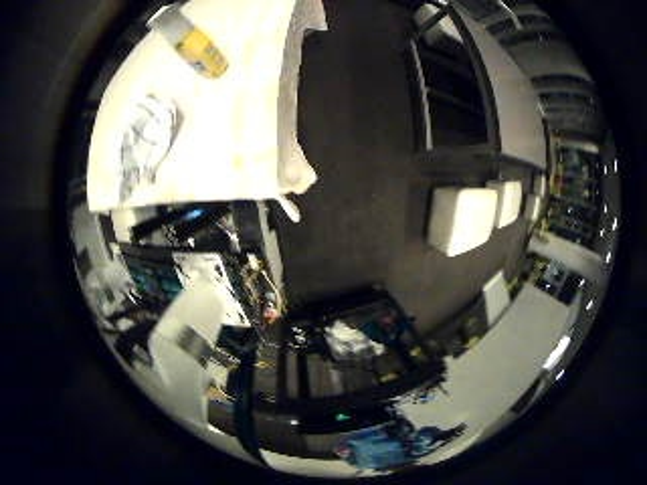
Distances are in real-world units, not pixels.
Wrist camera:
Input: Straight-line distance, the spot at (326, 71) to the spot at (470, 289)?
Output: 321.3 cm.
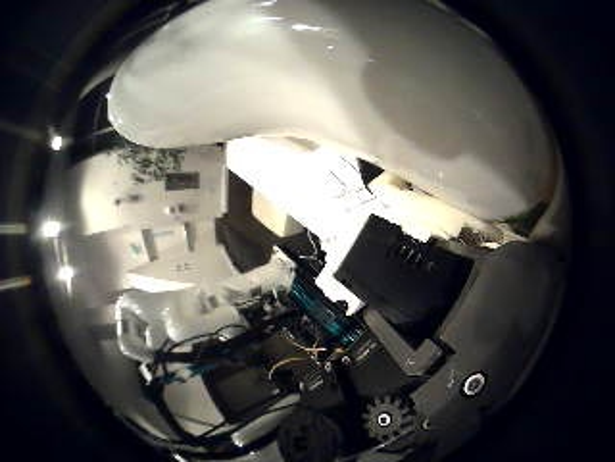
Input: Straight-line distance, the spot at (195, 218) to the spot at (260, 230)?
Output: 178.6 cm.
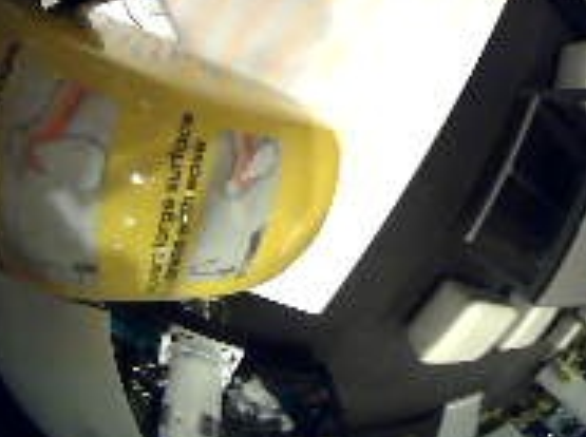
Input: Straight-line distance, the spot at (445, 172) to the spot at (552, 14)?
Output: 157.9 cm.
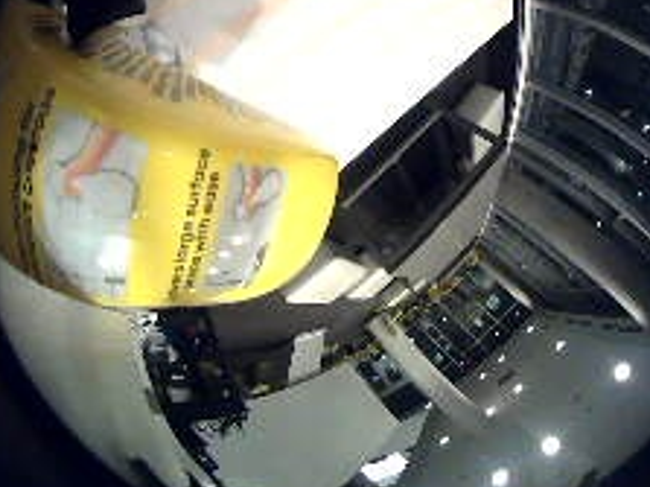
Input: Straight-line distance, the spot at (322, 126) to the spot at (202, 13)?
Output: 21.4 cm.
